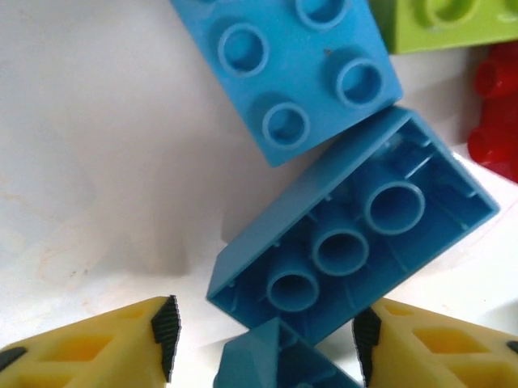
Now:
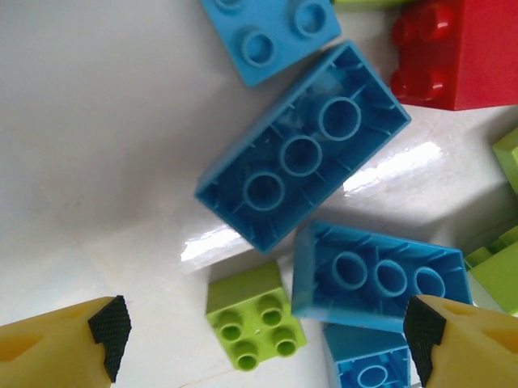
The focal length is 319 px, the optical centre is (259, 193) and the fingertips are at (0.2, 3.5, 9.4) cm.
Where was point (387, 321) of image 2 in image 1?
out of view
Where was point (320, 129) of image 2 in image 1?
[368, 221]
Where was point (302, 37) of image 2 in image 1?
[345, 108]
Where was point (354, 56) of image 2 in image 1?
[417, 130]
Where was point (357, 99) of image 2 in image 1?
[420, 171]
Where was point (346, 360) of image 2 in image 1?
out of view
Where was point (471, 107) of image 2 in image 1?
out of view
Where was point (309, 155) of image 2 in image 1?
[353, 249]
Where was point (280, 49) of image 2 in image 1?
[314, 126]
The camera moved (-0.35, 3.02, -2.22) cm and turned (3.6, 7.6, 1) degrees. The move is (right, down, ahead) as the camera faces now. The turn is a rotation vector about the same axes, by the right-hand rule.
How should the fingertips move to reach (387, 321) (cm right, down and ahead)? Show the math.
Same point in image 1: out of view, so can't triangulate
Depth: about 11.0 cm
Right of the camera = (x - centre x) * depth / focal length = (387 - 259) * 11.0 / 319 = 4.4 cm
Down from the camera = (y - centre y) * depth / focal length = (321 - 193) * 11.0 / 319 = 4.4 cm
From the fingertips = (right, down, depth) - fingertips = (4.4, 4.4, 11.0) - (0.2, 3.5, 9.4) = (4.2, 0.9, 1.6) cm
Between the fingers? maybe
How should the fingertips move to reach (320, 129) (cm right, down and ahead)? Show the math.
Same point in image 1: (368, 221)
Lens distortion: small
Without the rotation = (368, 221) rotated by (-3.6, -7.6, -1) degrees = (324, 239)
Parallax in y = 239 - 129 = 110 px
Pixels from centre = 239 - 193 = 46 px
Depth = (focal length * move down - pixels from centre * move ahead) / parallax = (319 * 3.02 - 46 * (-2.22)) / 110 = (963.38 - (-102.12)) / 110 = 1065.5 / 110 = 9.7 cm
Right of the camera = (x - centre x) * depth / focal length = (320 - 259) * 9.7 / 319 = 1.9 cm
Down from the camera = (y - centre y) * depth / focal length = (129 - 193) * 9.7 / 319 = -1.9 cm
From the fingertips = (right, down, depth) - fingertips = (1.9, -1.9, 9.7) - (0.2, 3.5, 9.4) = (1.7, -5.4, 0.3) cm
Between the fingers? no
